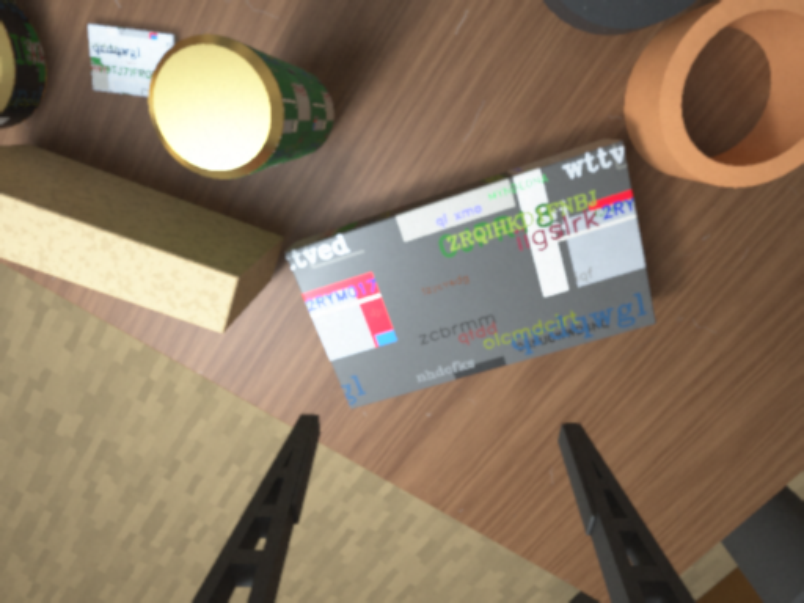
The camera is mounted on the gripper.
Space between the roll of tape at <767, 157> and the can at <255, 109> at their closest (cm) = 18.0cm
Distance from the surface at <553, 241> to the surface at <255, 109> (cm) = 19.3cm
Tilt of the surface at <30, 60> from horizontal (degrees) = 90°
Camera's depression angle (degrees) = 70°
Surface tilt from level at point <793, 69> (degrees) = 90°
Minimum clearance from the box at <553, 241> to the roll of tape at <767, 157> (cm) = 1.5cm
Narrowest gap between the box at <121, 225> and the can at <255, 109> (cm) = 5.2cm
